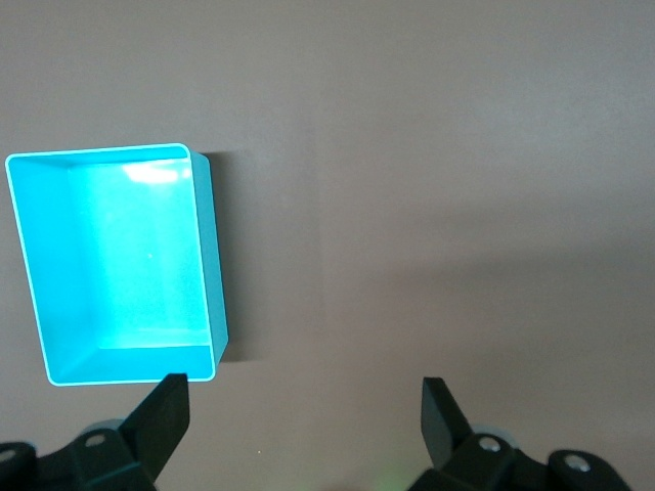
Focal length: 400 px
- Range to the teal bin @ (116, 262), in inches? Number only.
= 24.4
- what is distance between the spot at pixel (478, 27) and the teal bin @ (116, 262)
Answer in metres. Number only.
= 0.640
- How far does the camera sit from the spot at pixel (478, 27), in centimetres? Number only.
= 54.9
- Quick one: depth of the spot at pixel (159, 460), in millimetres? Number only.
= 123
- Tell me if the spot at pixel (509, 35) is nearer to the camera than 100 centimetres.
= Yes
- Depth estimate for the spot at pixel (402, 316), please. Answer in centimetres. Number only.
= 62.6
